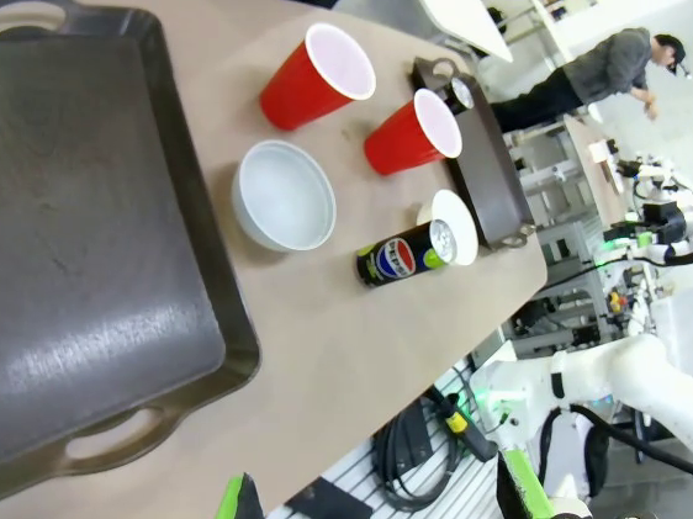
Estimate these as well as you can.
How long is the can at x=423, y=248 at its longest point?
4.7 inches
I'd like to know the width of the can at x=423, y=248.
1.9 inches
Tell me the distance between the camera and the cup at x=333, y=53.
17.8 inches
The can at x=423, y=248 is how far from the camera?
18.1 inches
